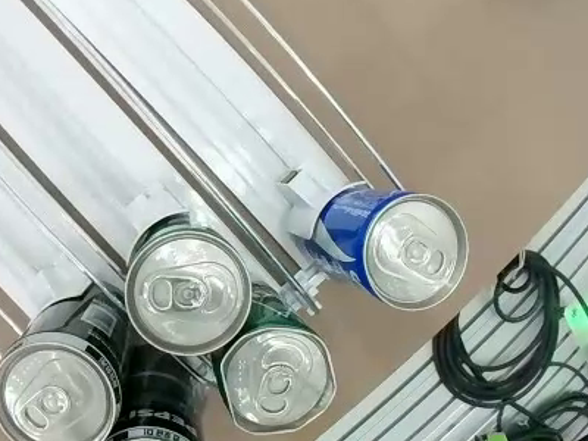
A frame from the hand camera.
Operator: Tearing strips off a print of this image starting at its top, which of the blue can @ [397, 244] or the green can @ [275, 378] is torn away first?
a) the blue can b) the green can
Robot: a) the blue can
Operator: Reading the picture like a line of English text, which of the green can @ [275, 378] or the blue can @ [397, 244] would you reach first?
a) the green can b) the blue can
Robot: a) the green can
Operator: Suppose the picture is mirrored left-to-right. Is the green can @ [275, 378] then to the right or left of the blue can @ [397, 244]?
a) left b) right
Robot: b) right
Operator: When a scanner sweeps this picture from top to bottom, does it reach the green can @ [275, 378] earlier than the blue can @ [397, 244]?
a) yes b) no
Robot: b) no
